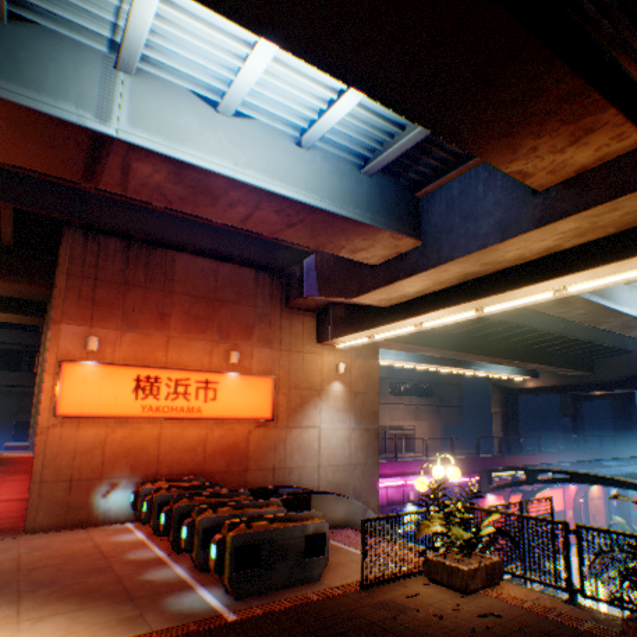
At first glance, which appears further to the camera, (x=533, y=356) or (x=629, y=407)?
(x=629, y=407)

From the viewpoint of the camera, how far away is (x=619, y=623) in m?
5.91

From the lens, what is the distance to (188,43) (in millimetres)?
8184

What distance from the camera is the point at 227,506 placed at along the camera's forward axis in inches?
375

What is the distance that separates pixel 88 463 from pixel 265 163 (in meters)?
10.2

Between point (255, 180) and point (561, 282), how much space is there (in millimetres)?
7158

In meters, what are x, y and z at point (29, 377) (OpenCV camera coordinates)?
(-20.65, 4.37, 34.43)

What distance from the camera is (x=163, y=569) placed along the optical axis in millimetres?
9097

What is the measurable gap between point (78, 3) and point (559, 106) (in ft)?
24.5

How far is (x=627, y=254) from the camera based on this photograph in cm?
844

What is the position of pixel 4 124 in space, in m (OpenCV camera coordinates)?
(-5.02, -3.11, 8.02)

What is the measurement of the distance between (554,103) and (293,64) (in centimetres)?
456

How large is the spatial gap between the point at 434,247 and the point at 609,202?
4265 mm

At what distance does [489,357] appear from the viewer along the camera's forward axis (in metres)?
29.9

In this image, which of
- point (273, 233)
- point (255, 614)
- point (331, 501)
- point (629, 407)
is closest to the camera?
point (255, 614)

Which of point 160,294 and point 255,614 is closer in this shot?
point 255,614

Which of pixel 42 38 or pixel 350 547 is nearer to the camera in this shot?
pixel 42 38

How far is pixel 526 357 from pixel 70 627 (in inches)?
1256

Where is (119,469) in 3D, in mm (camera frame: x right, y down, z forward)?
(-5976, 4610, 13982)

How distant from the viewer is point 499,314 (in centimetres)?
2556

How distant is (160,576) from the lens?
28.4 ft

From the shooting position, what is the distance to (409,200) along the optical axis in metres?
11.8

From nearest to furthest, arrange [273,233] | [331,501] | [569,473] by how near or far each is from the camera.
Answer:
1. [273,233]
2. [331,501]
3. [569,473]
